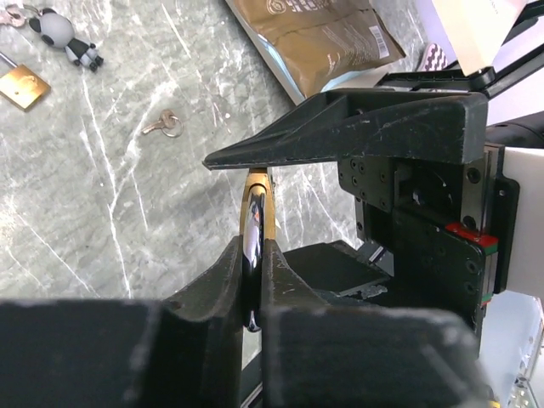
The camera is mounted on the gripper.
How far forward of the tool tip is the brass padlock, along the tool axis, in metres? 0.165 m
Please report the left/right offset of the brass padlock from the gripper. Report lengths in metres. Left by 0.201 m
